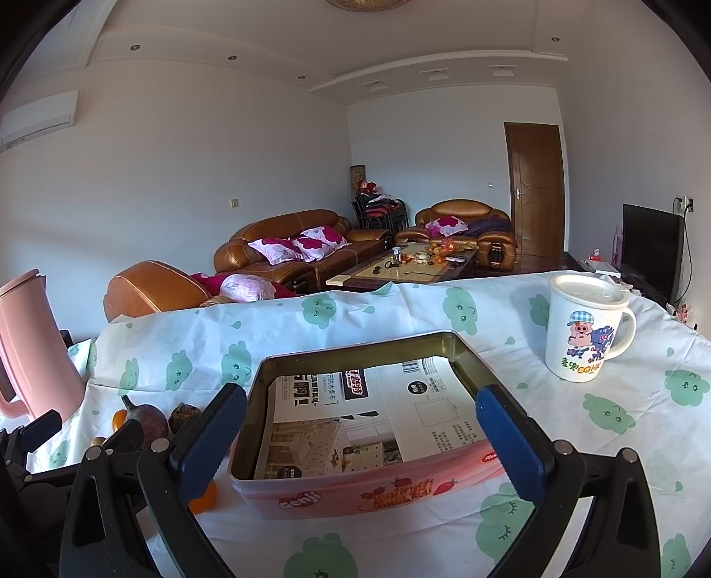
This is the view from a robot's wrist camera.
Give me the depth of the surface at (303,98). 3.36 metres
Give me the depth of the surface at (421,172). 4.11 metres
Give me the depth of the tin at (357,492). 0.13 metres
